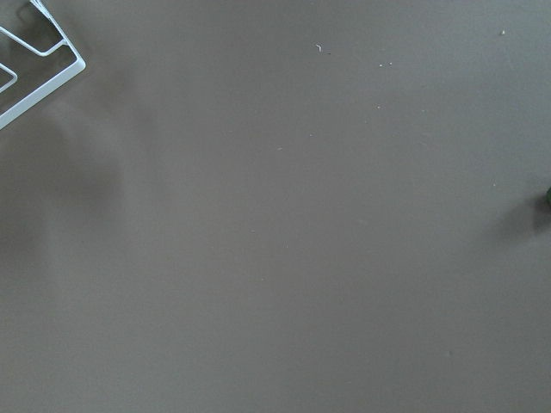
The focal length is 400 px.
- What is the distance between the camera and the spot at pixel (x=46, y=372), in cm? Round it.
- 35 cm
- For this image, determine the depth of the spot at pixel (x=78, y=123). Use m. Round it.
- 0.38 m
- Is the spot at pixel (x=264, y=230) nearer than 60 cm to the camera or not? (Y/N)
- Y
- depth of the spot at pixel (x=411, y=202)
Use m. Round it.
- 0.36 m
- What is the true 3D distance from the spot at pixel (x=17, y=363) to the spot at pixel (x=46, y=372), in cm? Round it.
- 3 cm
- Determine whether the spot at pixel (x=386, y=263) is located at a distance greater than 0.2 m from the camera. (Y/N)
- Y
